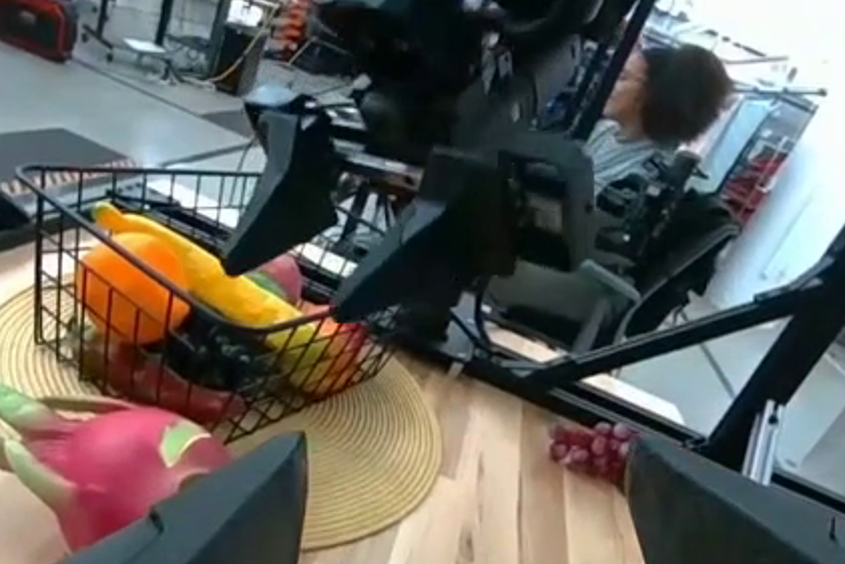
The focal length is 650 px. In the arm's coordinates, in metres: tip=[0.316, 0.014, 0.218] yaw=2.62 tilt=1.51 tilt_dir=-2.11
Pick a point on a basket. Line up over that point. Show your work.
Basket: at (179, 354)
Spot straight below the gripper: below the image
Offset right in the image ≈ -0.125 m
Offset up in the image ≈ 0.328 m
Image right, in the arm's axes = (cos(yaw), sin(yaw)) = (cos(2.62), sin(2.62)) = (-0.867, 0.498)
Image up, in the arm's axes = (-sin(yaw), cos(yaw)) = (-0.498, -0.867)
Move = offset right · image right + offset up · image up = -0.125 · (-0.867, 0.498) + 0.328 · (-0.498, -0.867) = (-0.055, -0.347) m
Target = tip + move = (0.316, 0.014) + (-0.055, -0.347) = (0.261, -0.333) m
Distance to move = √((-0.055)² + (-0.347)²) = 0.351 m
Lined up to begin with (within 0.02 m)? 0.351 ≥ 0.02, so no
